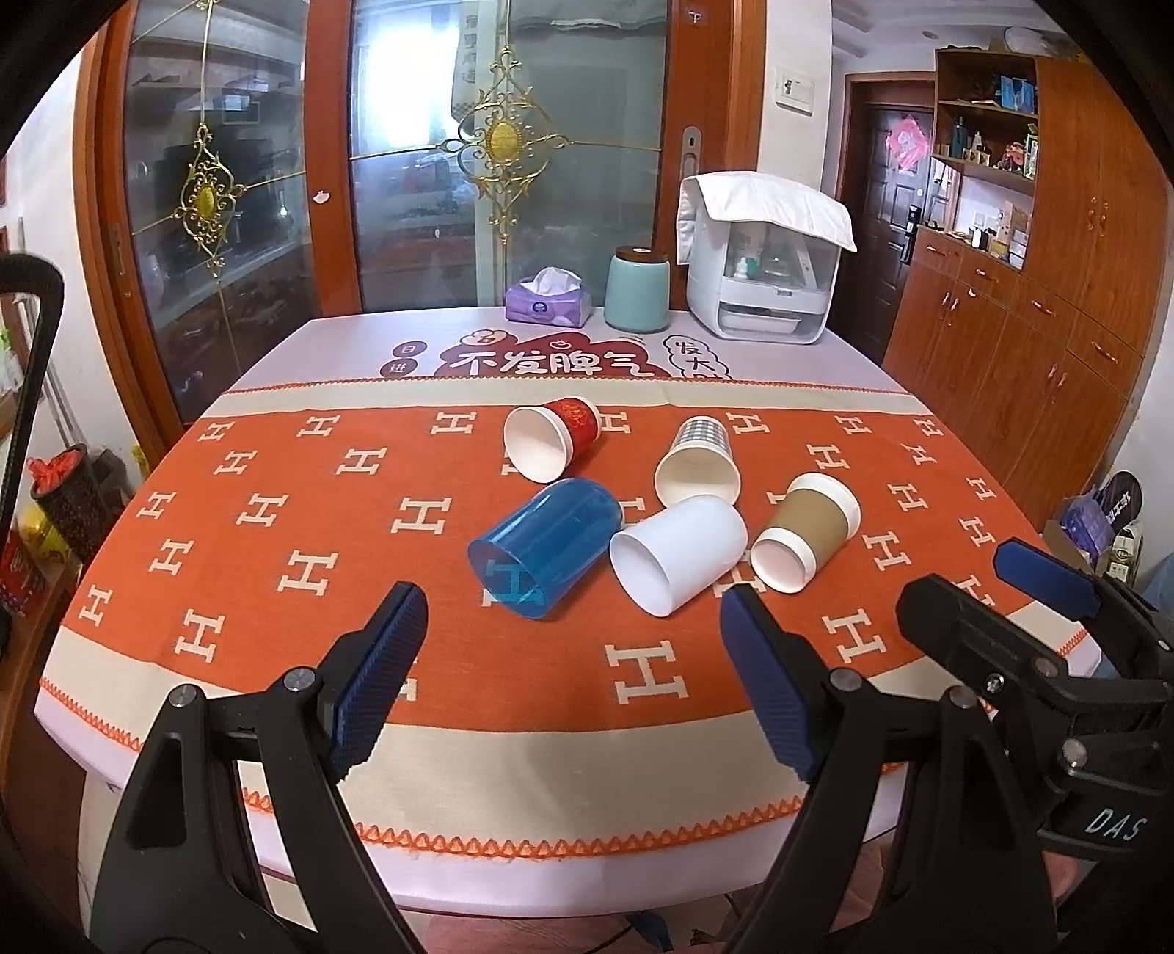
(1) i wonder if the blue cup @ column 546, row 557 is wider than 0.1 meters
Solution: nope
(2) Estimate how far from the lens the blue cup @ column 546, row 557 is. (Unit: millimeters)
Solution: 290 millimeters
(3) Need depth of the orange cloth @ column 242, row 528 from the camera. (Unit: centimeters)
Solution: 35 centimeters
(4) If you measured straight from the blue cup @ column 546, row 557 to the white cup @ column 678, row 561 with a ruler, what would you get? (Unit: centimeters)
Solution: 9 centimeters
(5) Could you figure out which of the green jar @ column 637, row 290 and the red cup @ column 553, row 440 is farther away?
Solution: the green jar
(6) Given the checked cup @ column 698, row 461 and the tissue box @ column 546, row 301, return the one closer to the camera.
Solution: the checked cup
